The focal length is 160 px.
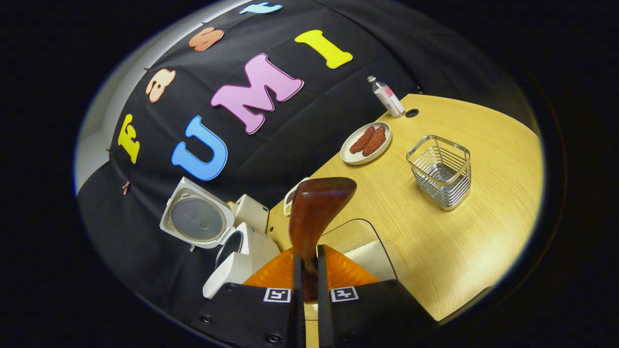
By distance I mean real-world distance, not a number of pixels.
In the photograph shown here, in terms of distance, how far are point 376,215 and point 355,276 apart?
252 mm

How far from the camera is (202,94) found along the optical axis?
1.768 feet

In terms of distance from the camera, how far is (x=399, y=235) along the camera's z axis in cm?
22.9

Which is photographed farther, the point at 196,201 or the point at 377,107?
the point at 377,107

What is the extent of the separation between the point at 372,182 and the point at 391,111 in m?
0.303

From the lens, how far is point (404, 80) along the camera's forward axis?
1.896 feet

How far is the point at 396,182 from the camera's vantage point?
32.0 centimetres

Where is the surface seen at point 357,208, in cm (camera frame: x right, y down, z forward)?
(11.7, 9.4, 36.1)

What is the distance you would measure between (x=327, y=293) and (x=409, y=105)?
64.4cm

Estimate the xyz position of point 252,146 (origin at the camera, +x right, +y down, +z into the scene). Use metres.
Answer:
(-0.270, -0.146, 0.709)

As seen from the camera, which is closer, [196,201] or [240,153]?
[196,201]

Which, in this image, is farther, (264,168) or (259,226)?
(264,168)

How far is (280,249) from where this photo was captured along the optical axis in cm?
46.5

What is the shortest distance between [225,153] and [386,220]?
750 mm

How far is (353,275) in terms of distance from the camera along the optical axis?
0.264ft

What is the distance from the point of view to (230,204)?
0.630 metres

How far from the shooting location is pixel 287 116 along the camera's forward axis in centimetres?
65.7

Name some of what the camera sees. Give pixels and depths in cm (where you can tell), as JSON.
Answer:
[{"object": "wire chopstick holder", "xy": [440, 170]}, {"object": "small bottle", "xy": [386, 97], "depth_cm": 41.1}, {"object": "table", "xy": [459, 251]}, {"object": "wooden spoon", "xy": [318, 205], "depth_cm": 8.6}, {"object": "white box", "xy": [251, 211], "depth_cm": 64.9}]
